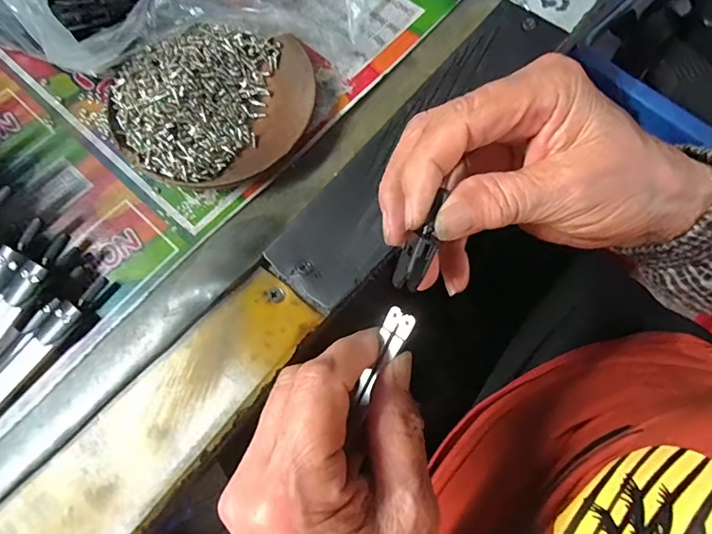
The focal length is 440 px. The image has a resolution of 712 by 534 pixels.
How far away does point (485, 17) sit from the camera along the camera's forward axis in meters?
0.279

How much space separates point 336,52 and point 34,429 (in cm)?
26.4

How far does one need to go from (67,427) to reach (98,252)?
8.9 centimetres

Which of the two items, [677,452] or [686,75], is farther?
[686,75]

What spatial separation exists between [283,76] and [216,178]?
75 millimetres

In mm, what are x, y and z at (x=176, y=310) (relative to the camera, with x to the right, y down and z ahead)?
(-92, 22, 227)

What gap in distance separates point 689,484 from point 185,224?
258 mm

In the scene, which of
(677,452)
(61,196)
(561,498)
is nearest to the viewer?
(677,452)

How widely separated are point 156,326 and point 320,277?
0.087 metres

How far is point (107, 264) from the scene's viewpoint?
0.238 metres

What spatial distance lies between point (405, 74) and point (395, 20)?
1.63 inches

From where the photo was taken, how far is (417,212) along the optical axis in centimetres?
16.1

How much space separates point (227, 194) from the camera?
0.249m

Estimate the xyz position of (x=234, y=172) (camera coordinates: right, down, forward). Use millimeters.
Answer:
(-66, -52, 242)

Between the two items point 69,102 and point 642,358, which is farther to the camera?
point 642,358

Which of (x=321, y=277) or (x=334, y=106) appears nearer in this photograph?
(x=321, y=277)

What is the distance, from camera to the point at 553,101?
16.0 cm

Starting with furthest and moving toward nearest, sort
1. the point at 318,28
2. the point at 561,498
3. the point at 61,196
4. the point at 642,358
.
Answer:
1. the point at 642,358
2. the point at 318,28
3. the point at 61,196
4. the point at 561,498

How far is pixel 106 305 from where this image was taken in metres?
0.232

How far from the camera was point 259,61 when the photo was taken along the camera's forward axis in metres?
0.265

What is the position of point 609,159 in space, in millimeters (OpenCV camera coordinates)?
(92, -39, 162)

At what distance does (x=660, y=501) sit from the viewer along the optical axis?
0.175 metres

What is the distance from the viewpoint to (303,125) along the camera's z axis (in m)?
0.246
